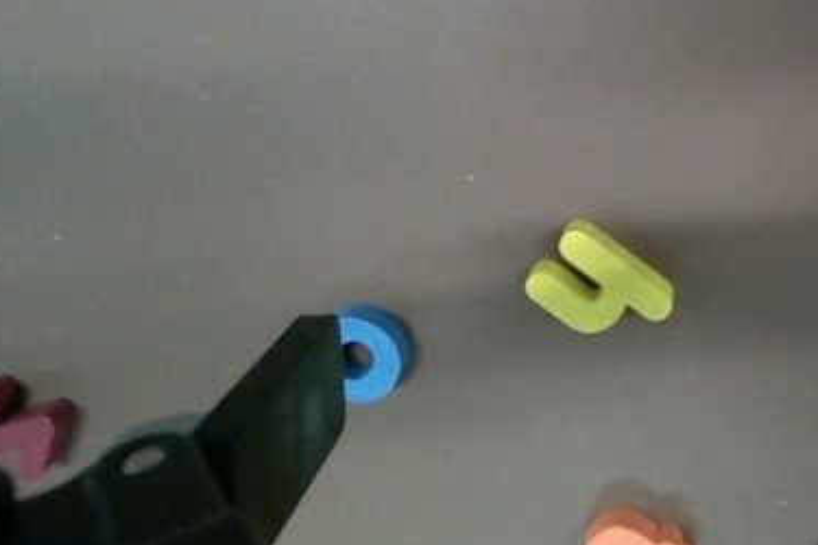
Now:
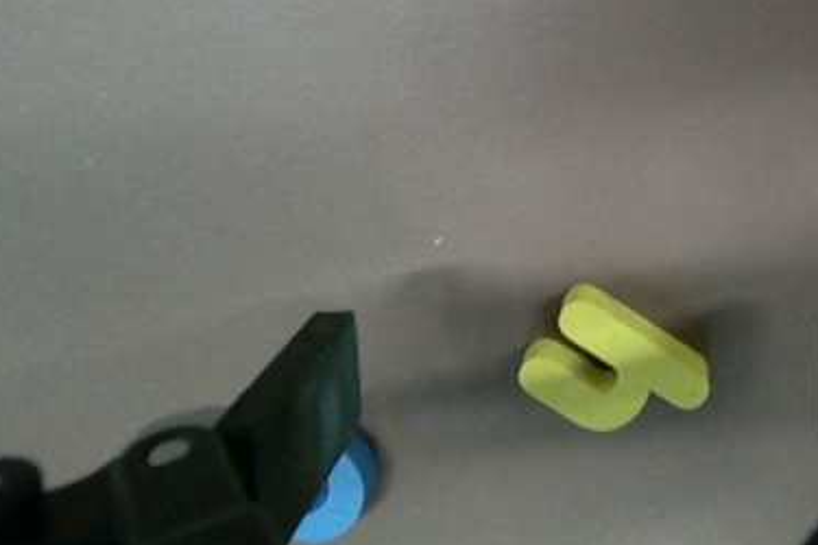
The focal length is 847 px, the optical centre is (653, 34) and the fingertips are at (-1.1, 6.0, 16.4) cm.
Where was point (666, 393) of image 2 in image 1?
[639, 307]
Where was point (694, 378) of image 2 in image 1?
[662, 297]
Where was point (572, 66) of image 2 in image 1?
[585, 52]
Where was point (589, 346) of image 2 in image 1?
[582, 267]
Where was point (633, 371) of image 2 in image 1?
[615, 289]
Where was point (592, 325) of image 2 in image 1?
[585, 251]
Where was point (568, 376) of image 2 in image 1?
[563, 289]
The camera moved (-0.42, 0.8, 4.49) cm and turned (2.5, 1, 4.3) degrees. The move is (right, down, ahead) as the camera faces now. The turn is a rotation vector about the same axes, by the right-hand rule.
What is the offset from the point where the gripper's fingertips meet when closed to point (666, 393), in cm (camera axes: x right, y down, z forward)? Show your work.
Same point in image 1: (639, 307)
Lens distortion: small
With the camera's turn undone = (639, 307) rotated by (-2.5, -1, -4.3) degrees = (646, 349)
Disparity in y = 349 − 393 = -44 px
Pixels from centre = 349 − 34 = 315 px
Depth = (focal length × move down − pixels from centre × move ahead) / disparity = (847 × 0.8 − 315 × 4.49) / (-44) = (677.6 − 1414.35) / (-44) = -736.75 / (-44) = 16.7 cm
Right of the camera = (x − centre x) × depth / focal length = (666 − 653) × 16.7 / 847 = 0.3 cm
Down from the camera = (y − centre y) × depth / focal length = (393 − 34) × 16.7 / 847 = 7.1 cm
Offset = (right, down, depth) − fingertips = (0.3, 7.1, 16.7) − (-1.1, 6.0, 16.4) = (1.4, 1.1, 0.3) cm
Between the fingers? maybe
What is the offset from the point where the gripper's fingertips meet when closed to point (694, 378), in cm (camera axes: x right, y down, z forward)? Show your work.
Same point in image 1: (662, 297)
Lens distortion: small
With the camera's turn undone = (662, 297) rotated by (-2.5, -1, -4.3) degrees = (669, 337)
Disparity in y = 337 − 378 = -41 px
Pixels from centre = 337 − 34 = 303 px
Depth = (focal length × move down − pixels from centre × move ahead) / disparity = (847 × 0.8 − 303 × 4.49) / (-41) = (677.6 − 1360.47) / (-41) = -682.87 / (-41) = 16.7 cm
Right of the camera = (x − centre x) × depth / focal length = (694 − 653) × 16.7 / 847 = 0.8 cm
Down from the camera = (y − centre y) × depth / focal length = (378 − 34) × 16.7 / 847 = 6.8 cm
Offset = (right, down, depth) − fingertips = (0.8, 6.8, 16.7) − (-1.1, 6.0, 16.4) = (1.9, 0.8, 0.3) cm
Between the fingers? yes
